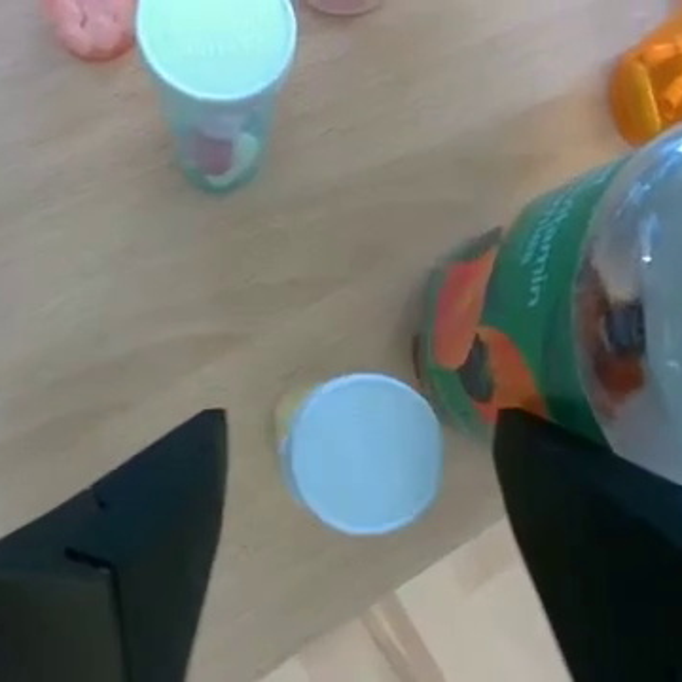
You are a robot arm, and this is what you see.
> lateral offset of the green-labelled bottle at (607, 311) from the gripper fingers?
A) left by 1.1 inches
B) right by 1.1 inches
B)
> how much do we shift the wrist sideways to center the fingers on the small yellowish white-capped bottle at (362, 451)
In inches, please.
left by 0.1 inches
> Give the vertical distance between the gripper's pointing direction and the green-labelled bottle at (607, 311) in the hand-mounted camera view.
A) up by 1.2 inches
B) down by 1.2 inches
A)
